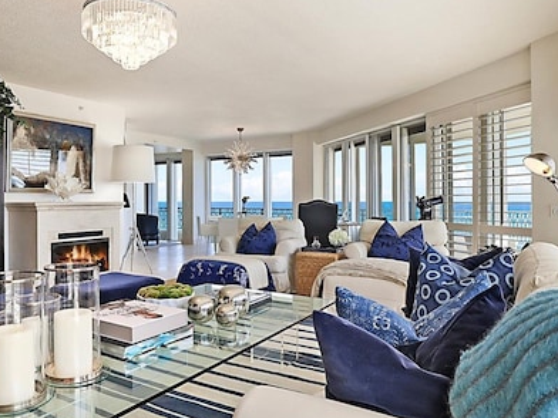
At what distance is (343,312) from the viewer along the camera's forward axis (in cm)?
158

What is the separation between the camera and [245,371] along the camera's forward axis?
8.81 feet

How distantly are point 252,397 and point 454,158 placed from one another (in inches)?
193

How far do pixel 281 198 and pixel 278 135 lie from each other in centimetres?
143

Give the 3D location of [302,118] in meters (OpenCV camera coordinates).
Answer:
(0.38, -1.54, 7.71)

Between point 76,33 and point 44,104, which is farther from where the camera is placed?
point 44,104

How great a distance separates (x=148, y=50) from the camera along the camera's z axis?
8.25 feet

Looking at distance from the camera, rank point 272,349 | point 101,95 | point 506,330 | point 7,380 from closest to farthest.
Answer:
point 506,330 → point 7,380 → point 272,349 → point 101,95

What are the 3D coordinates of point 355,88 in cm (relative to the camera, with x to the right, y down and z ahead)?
(93, -150, 571)

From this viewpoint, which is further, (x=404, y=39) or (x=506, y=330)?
(x=404, y=39)

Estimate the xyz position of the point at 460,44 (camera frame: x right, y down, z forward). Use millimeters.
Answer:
(1593, -1460, 4170)

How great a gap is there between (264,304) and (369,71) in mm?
3206

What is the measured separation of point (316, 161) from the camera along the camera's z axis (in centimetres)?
921

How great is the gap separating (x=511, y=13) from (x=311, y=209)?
3.82 metres

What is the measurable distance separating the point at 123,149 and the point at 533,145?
4602mm

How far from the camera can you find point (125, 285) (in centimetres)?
321

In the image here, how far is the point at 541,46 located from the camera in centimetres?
403

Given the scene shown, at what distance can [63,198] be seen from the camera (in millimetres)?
5313

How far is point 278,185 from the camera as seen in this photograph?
34.0 ft

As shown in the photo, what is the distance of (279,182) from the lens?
10359 mm

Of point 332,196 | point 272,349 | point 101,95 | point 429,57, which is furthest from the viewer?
point 332,196

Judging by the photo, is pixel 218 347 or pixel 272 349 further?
pixel 272 349

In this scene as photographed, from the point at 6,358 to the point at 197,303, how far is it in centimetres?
110
